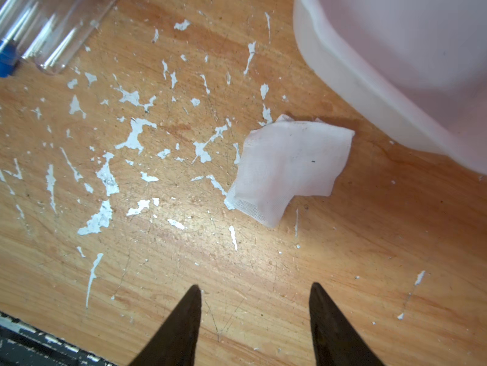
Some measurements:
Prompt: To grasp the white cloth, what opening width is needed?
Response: 0.072 m

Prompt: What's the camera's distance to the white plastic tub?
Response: 0.140 m

